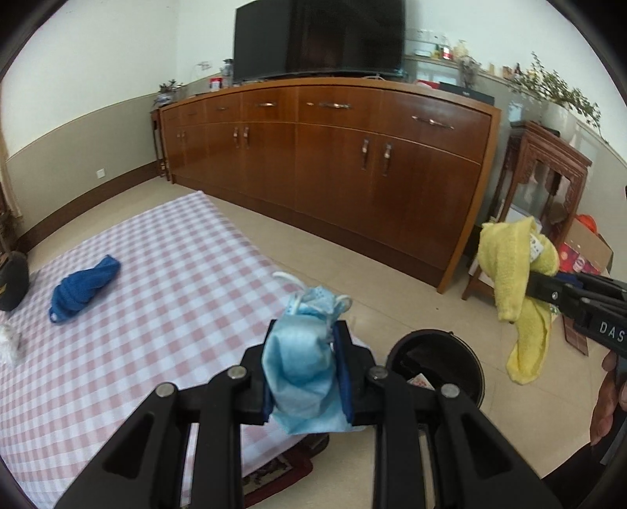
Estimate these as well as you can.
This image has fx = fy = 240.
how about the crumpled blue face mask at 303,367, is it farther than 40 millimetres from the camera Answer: yes
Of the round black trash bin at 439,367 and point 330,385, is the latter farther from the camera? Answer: no
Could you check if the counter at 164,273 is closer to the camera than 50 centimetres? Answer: yes
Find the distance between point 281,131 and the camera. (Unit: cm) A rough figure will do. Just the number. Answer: 98
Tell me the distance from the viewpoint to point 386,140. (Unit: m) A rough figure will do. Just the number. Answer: 0.74
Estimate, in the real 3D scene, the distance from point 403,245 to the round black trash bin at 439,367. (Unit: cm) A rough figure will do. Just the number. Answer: 55
